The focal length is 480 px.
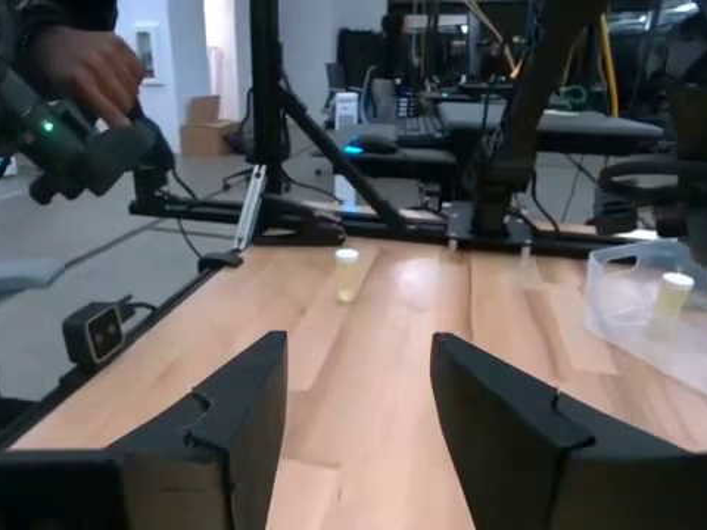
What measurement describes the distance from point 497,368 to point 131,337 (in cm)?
46.6

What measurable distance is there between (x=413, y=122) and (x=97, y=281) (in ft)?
6.117

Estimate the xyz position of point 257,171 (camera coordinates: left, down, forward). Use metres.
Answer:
(0.163, -0.157, 0.793)

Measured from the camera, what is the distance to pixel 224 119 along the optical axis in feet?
16.808

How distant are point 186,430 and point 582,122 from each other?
4.540 feet

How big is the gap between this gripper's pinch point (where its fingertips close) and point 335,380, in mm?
332

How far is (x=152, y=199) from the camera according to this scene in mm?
874

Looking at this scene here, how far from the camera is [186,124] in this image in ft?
15.938

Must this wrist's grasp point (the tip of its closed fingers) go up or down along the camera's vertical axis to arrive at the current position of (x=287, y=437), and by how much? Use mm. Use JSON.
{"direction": "down", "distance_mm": 112}

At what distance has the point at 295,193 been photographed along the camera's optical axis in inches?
34.21

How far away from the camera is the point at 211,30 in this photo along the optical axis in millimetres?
4909

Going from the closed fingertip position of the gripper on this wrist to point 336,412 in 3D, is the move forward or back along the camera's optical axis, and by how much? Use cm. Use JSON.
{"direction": "forward", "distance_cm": 28.0}

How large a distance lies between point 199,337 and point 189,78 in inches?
199.23

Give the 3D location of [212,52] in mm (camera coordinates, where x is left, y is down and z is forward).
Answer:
(1500, -2262, 4984)

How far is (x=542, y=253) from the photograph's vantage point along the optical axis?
74.9cm

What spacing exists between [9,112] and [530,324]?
51.9 centimetres

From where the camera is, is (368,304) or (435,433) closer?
(435,433)

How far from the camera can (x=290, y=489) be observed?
316 millimetres

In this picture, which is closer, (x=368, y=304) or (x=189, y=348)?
(x=189, y=348)

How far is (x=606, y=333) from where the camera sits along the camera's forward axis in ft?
1.705

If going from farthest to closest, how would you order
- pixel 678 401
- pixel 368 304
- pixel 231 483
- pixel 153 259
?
pixel 153 259, pixel 368 304, pixel 678 401, pixel 231 483

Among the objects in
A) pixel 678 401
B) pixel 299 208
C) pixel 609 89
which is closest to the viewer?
pixel 678 401

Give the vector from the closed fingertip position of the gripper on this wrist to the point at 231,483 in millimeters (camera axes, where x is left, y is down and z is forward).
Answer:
(19, 9, -50)

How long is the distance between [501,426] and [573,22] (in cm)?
59.1

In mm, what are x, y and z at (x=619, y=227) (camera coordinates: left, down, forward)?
(-228, -32, 425)

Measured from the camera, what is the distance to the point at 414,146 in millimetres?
1252

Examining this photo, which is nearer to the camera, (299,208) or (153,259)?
(299,208)
